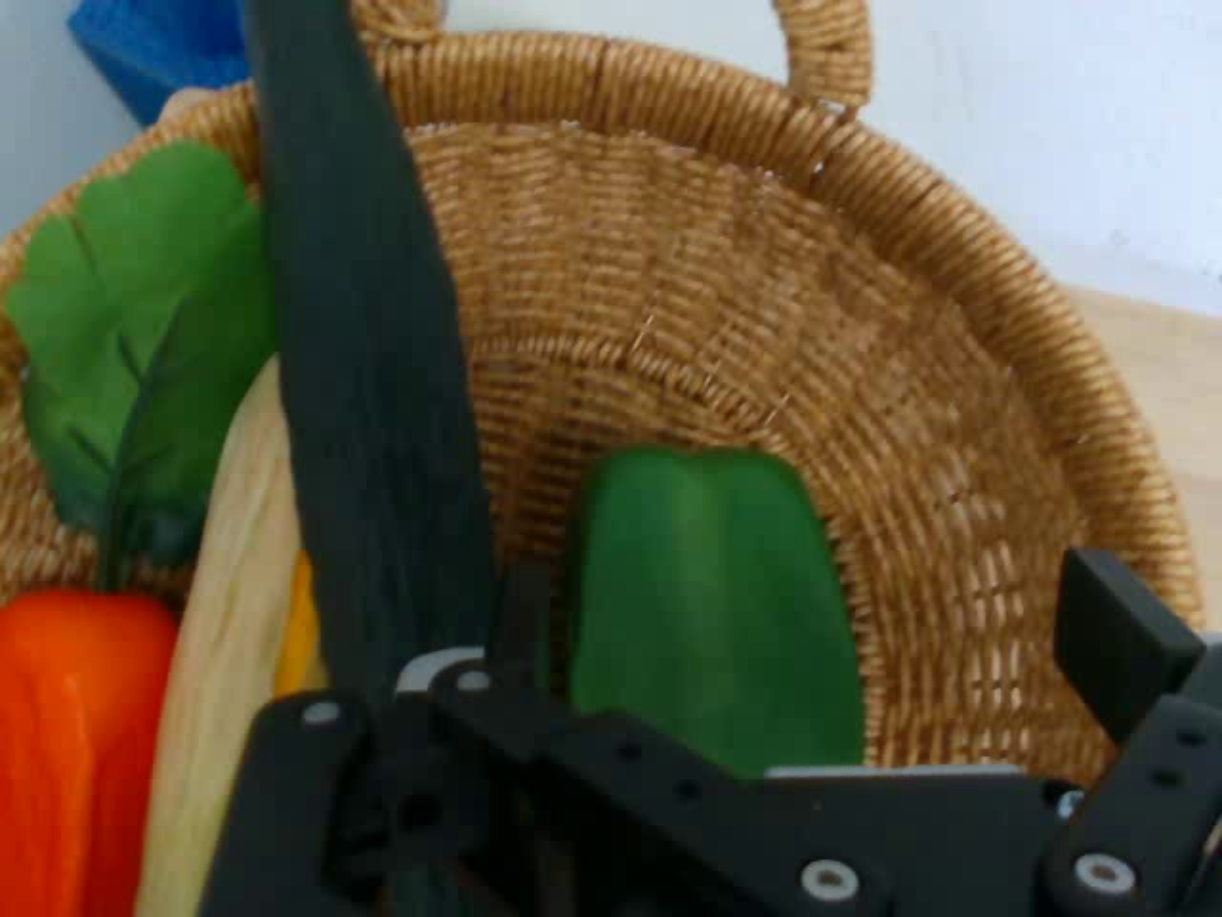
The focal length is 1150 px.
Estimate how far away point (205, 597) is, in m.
0.234
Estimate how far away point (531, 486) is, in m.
0.296
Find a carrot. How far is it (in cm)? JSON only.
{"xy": [75, 747], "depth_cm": 23.3}
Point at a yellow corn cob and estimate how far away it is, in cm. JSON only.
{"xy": [218, 648], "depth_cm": 23.1}
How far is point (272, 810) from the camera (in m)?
0.112
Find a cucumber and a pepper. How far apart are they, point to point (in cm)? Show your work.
Cucumber: pixel (361, 383), depth ≈ 21.6 cm
Pepper: pixel (713, 608), depth ≈ 22.1 cm
Gap in the image plane ≈ 7.9 cm
Depth gap = 22.1 − 21.6 = 0.5 cm
Straight-line distance = √(gap in the image plane² + depth gap²) = √(7.9² + 0.5²) = 7.9 cm
